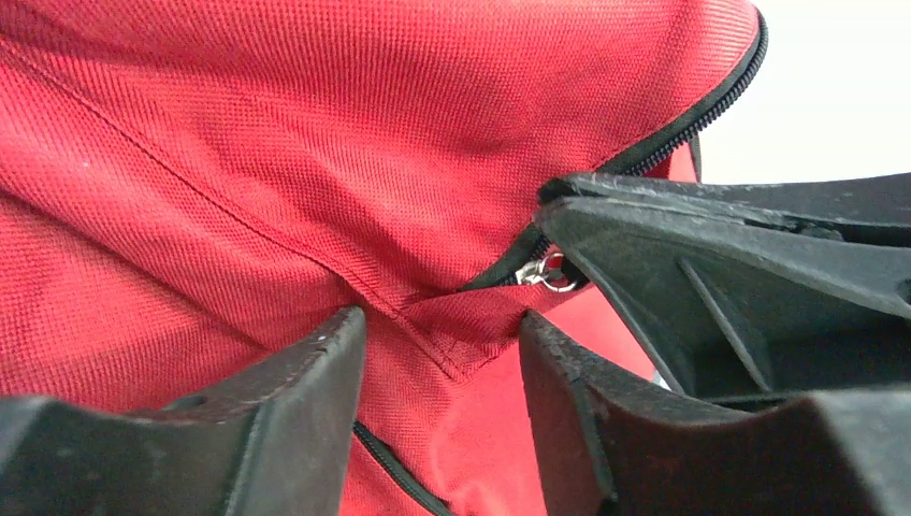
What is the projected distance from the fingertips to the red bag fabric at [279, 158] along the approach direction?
That'd be 1.3 centimeters.
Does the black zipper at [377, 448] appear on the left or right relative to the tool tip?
Going by the photo, left.
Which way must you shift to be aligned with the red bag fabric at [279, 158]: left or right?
Left, no doubt.
